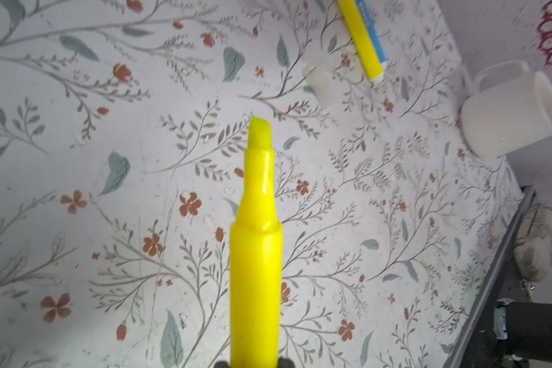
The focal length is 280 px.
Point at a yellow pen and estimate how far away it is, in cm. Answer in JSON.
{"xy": [256, 233], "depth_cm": 7.0}
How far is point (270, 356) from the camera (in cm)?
7.7
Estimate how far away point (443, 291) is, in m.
0.322
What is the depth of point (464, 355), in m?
0.319
